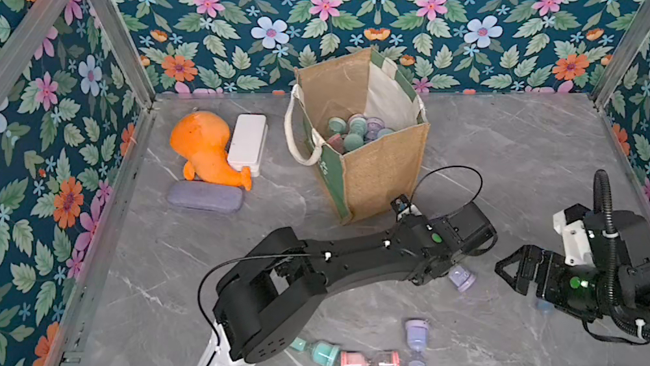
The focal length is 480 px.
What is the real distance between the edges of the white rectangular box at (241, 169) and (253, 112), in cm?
14.6
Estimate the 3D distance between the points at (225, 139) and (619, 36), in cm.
95.4
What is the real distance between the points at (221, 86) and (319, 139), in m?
0.511
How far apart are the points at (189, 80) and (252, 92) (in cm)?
16.4
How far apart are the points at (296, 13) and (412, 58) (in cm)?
30.6
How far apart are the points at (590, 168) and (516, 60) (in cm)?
31.2
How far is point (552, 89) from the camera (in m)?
1.261
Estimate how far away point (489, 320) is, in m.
0.872
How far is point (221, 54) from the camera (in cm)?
116.4
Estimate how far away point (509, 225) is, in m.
0.989
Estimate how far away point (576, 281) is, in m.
0.610
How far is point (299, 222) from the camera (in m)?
1.002
